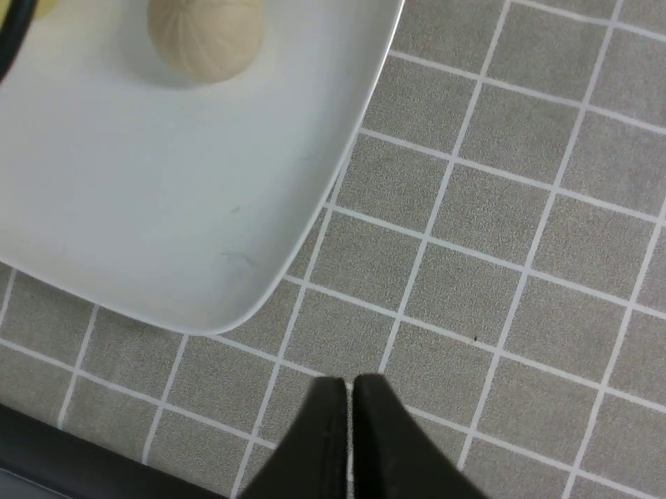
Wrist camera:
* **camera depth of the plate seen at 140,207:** 32 centimeters.
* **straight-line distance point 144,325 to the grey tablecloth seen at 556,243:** 21 centimeters.
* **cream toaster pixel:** Not in view.
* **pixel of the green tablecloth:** No green tablecloth visible.
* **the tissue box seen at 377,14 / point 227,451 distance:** Tissue box not found.
